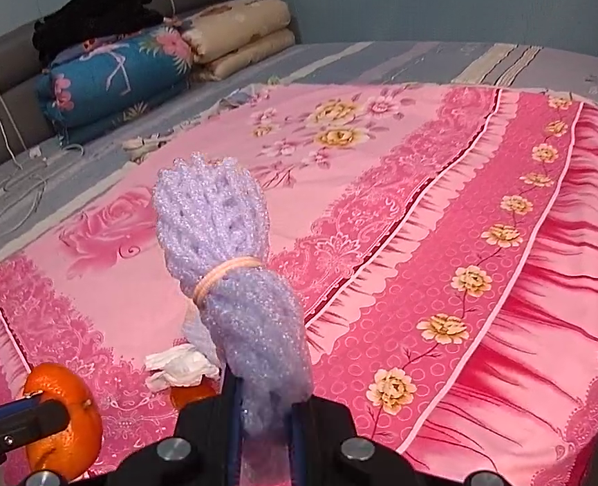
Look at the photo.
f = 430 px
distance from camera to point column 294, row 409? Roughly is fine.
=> 10 centimetres
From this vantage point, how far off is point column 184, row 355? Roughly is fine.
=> 44 centimetres
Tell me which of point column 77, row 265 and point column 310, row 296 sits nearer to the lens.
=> point column 310, row 296
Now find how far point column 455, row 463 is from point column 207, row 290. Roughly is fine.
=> 30 centimetres
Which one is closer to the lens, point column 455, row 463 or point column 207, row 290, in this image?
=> point column 207, row 290
